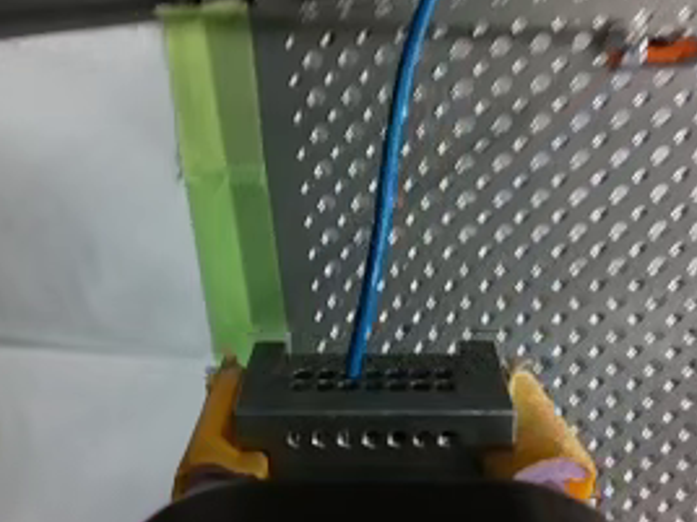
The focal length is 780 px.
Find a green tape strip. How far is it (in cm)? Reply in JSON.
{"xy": [209, 35], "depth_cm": 43.0}
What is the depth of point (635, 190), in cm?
41.2
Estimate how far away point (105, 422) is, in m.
0.54
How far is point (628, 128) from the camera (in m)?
0.40
